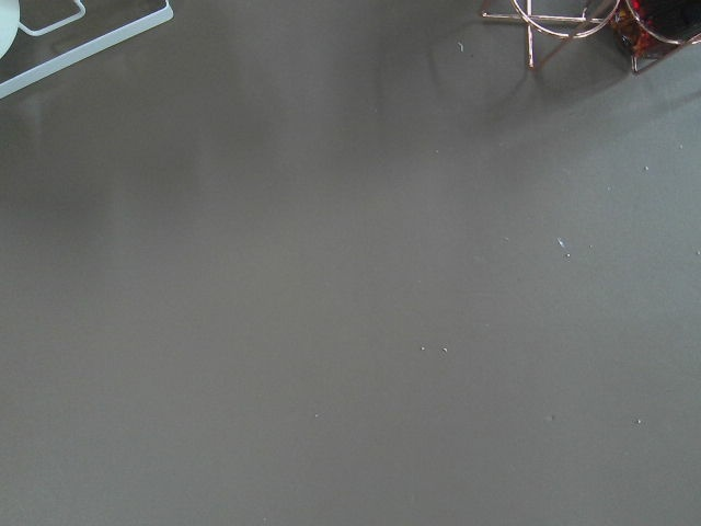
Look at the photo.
- Say whether the point at (573, 420) is located less than 0.3 metres from the camera that shot this. Return JSON.
- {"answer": false}
- Guess how far the point at (90, 336) is from the lens. Report lengths in m. Return JSON.
- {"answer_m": 0.369}
- What's the straight distance from the point at (518, 510) over to the point at (573, 420) (m)? Return JSON.
- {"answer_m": 0.081}
- The point at (356, 488) and the point at (633, 242): distance (m)? Return JSON.
- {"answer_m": 0.291}
